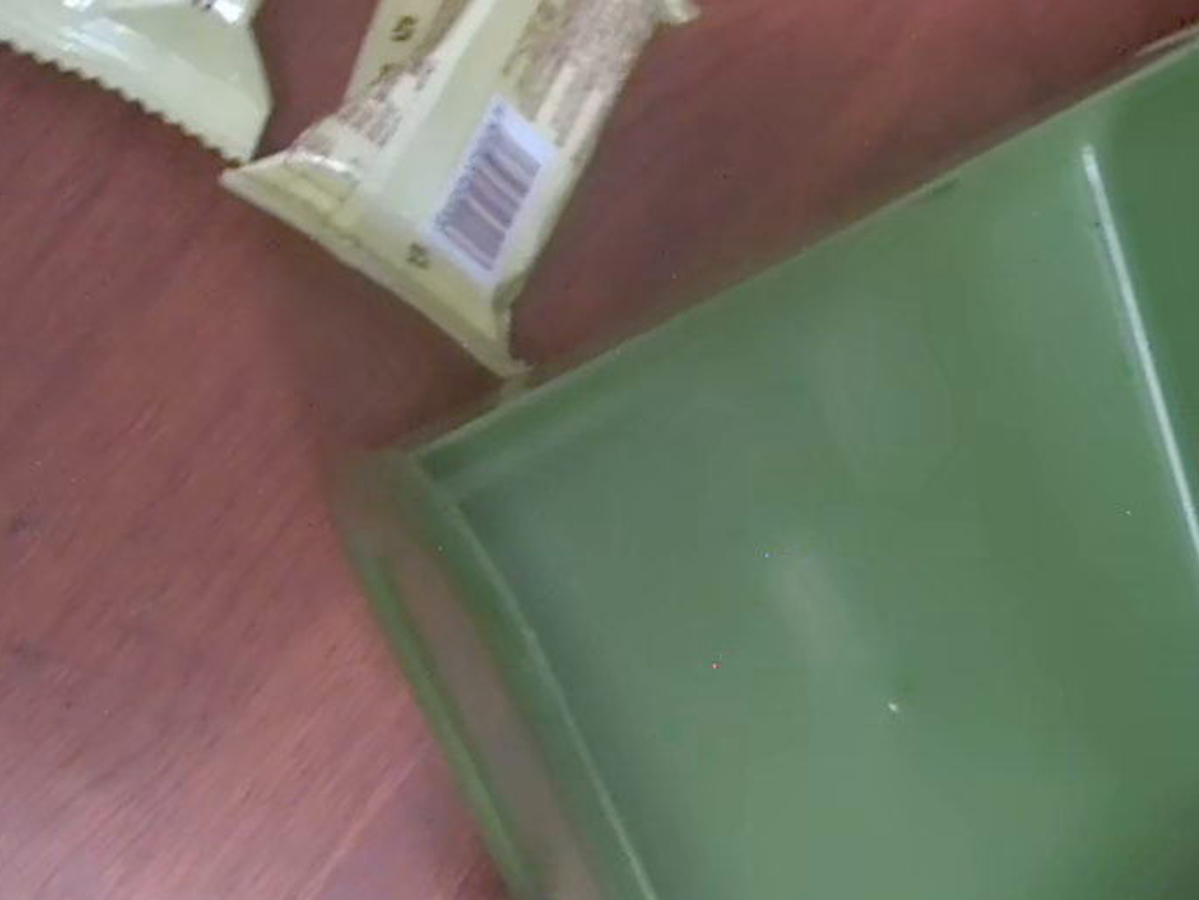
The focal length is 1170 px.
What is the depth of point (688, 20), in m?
0.229
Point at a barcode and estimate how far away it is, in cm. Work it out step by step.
Position in the image: (507, 157)
Edge pixels: (457, 261), (528, 122)
Size in pixels = √((528 − 457)² + (261 − 122)²) = 156 px
Real size ≈ 2.5 cm
Distance = focal length × real size / size in pixels = 1170 × 2.5 / 156 = 18.8 cm
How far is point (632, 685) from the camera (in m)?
0.226
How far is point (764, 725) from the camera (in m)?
0.236
